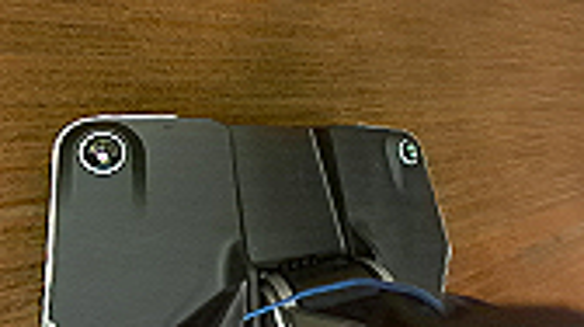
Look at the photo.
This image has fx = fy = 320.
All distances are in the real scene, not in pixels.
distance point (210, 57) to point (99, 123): 46 centimeters
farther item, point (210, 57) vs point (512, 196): point (512, 196)
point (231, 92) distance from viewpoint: 83 centimeters
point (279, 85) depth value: 89 centimeters
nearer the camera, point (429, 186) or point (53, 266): point (53, 266)
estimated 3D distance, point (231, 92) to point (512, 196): 107 centimeters
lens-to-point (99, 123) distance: 42 centimeters
